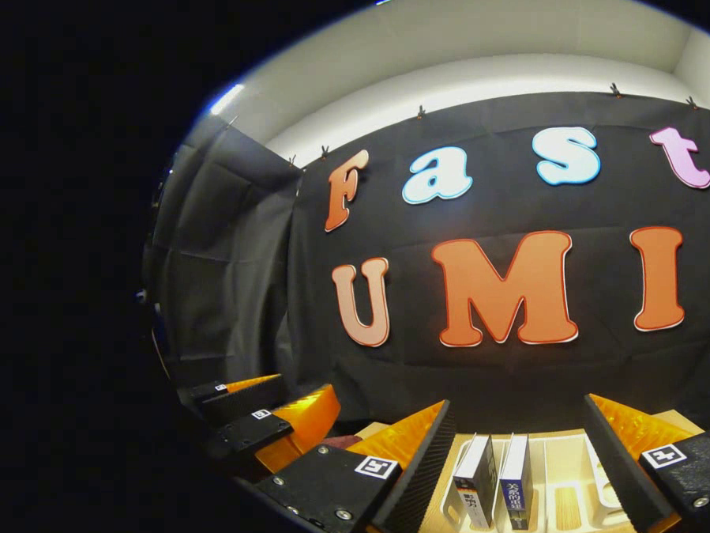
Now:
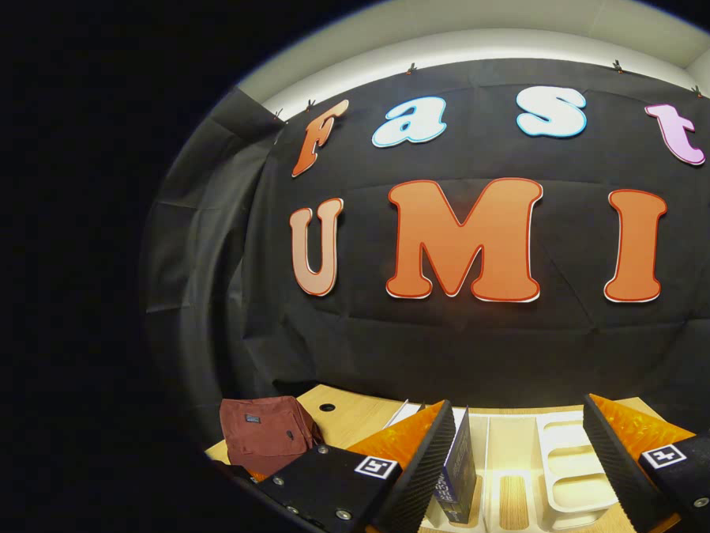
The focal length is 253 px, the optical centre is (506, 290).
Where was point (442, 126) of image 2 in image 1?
[468, 180]
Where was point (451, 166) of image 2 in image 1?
[484, 222]
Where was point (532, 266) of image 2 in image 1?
[569, 310]
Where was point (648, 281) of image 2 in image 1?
[672, 309]
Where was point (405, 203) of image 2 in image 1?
[449, 262]
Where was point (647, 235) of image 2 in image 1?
[667, 267]
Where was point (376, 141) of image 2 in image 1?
[407, 198]
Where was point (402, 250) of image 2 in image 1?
[451, 305]
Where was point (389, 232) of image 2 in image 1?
[436, 288]
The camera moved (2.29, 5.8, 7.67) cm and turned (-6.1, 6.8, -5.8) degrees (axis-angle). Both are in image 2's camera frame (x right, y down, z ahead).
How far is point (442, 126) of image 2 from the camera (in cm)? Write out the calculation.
Same point in image 1: (468, 180)
Lens distortion: too large to triangulate
Depth by eye ≈ 51.5 cm
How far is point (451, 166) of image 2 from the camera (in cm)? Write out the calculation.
Same point in image 1: (484, 222)
Lens distortion: too large to triangulate
Depth by eye ≈ 52.2 cm
